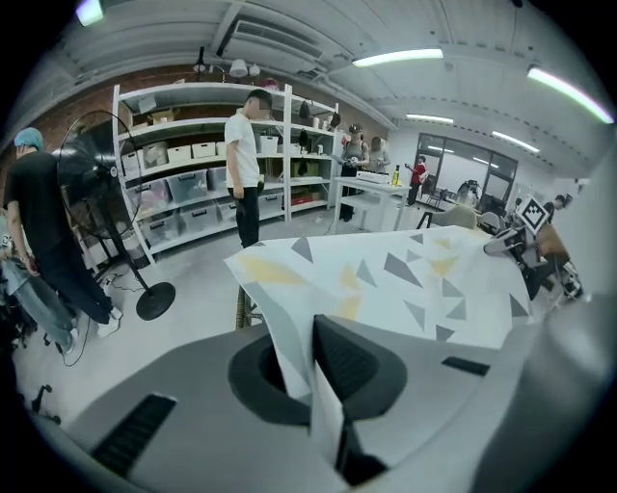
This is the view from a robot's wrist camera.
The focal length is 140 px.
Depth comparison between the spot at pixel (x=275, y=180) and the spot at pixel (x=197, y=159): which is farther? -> The spot at pixel (x=275, y=180).
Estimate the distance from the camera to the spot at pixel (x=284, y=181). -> 6.6 ft.
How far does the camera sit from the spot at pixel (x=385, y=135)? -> 13.7 ft.
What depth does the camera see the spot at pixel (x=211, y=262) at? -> 4.6 ft.
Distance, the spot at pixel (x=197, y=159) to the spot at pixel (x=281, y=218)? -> 5.0 ft.
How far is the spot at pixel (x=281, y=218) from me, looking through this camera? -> 8.0 ft.
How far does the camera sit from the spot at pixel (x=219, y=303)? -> 3.3 ft.
